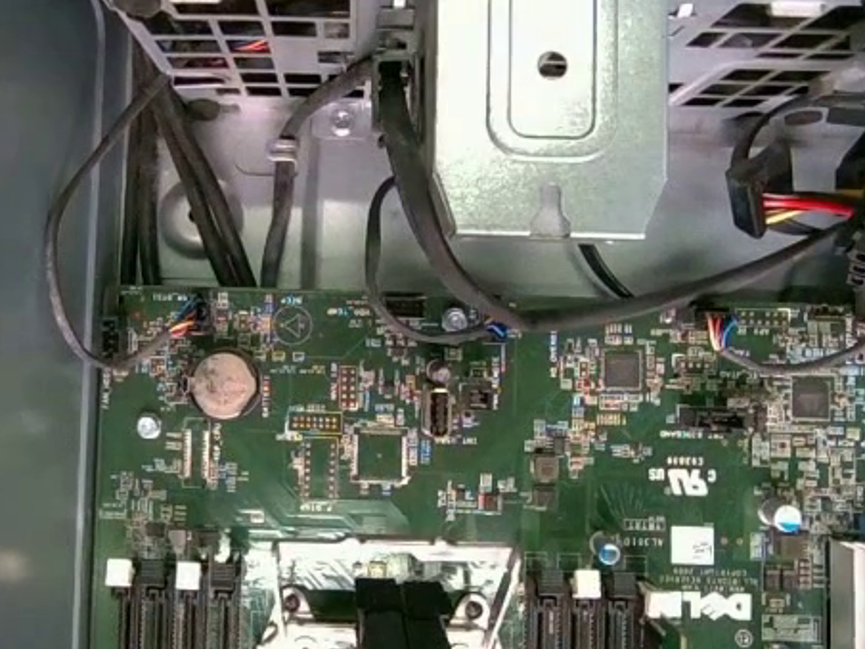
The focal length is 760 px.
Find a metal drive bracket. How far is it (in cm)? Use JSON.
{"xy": [548, 58], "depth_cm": 15.8}
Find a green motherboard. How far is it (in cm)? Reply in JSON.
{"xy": [628, 504], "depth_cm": 23.1}
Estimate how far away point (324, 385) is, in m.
0.24
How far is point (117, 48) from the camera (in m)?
0.24
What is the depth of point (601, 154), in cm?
15.5
